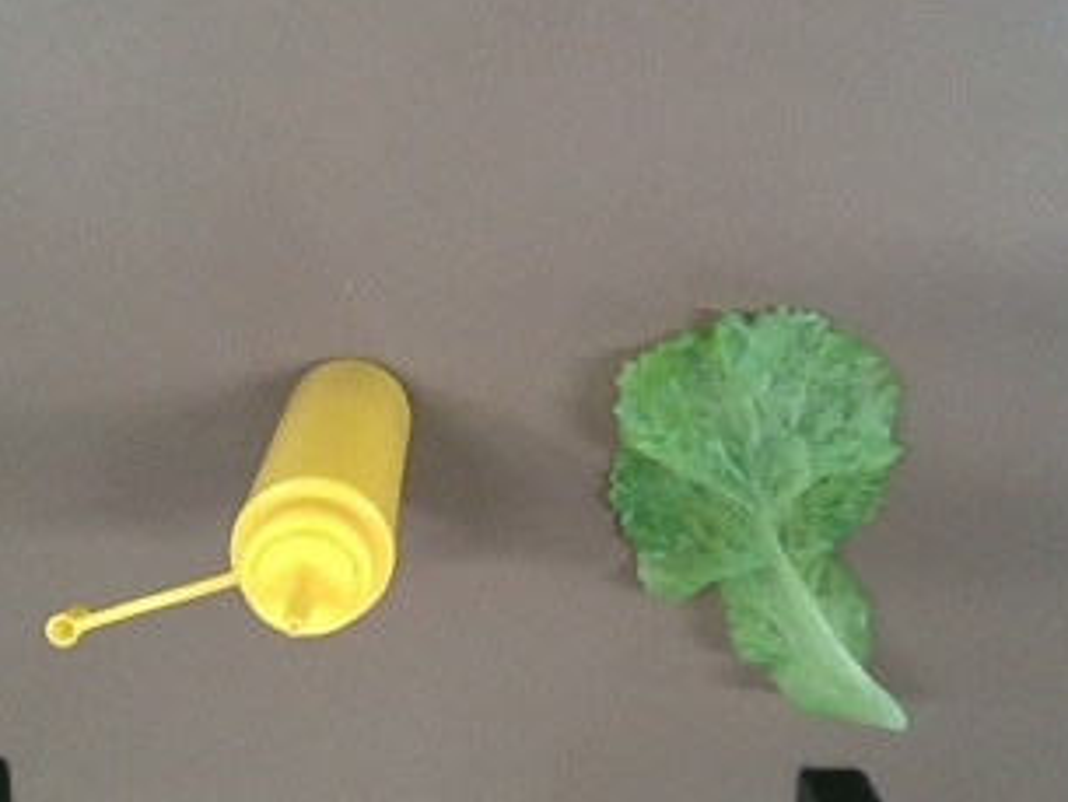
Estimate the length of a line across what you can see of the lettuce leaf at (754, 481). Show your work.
True span ≈ 13.6 cm
Endpoints: (751, 313), (759, 664)
Apparent span = sqrt((759 - 751)^2 + (664 - 313)^2) = 351 px
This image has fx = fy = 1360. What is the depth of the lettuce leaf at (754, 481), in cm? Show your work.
Depth = focal length * true span / apparent span = 1360 * 13.6 / 351 = 52.7 cm
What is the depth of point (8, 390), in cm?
52.4
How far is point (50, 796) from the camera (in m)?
0.562
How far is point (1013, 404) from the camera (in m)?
0.524
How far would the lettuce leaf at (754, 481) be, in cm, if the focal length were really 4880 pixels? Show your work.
Depth = focal length * true span / apparent span = 4880 * 13.6 / 351 = 189.1 cm
